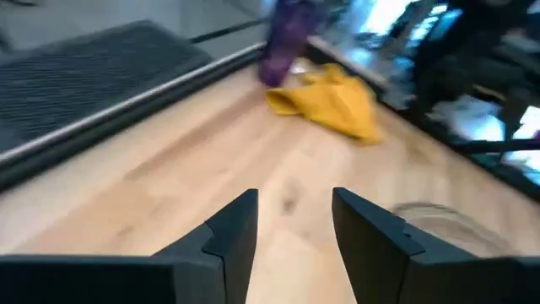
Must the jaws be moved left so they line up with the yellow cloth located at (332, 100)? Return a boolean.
False
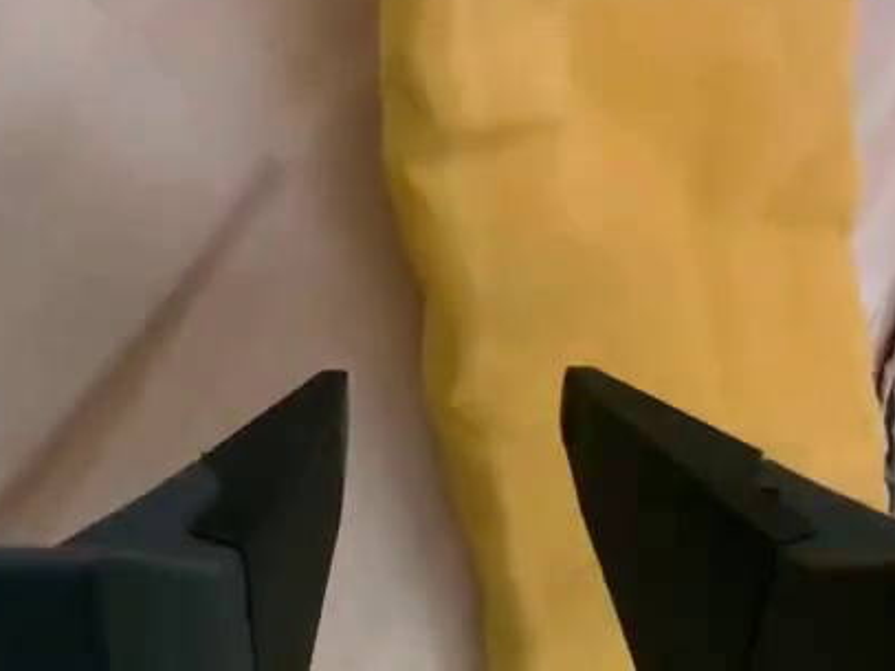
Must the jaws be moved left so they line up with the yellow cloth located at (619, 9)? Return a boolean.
False
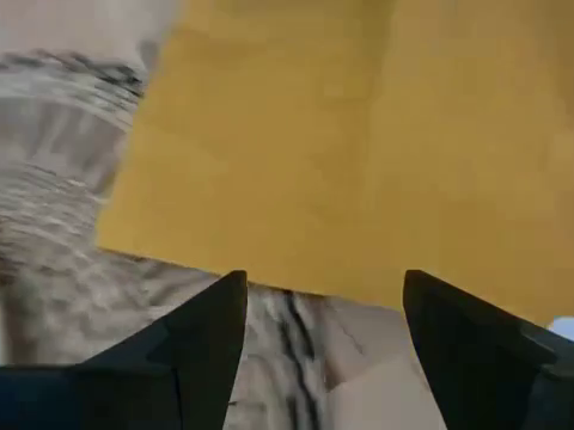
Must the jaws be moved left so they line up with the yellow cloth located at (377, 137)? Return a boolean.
False
